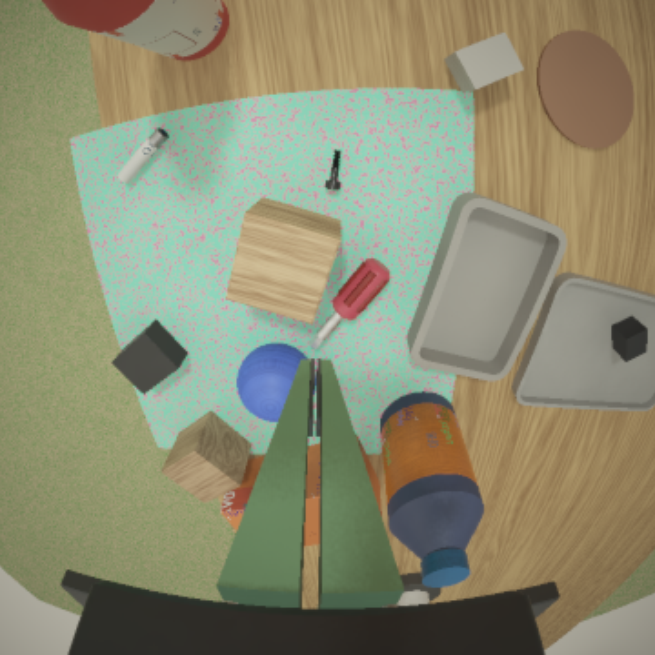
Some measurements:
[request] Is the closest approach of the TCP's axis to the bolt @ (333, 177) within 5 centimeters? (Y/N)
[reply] N
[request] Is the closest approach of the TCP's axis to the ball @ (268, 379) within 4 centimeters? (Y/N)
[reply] N
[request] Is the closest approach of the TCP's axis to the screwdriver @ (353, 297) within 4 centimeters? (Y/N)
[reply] Y
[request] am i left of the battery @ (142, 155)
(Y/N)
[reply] N
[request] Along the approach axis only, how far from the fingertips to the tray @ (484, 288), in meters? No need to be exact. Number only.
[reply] 0.09
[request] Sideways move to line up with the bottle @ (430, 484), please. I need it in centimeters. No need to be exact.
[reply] 7 right
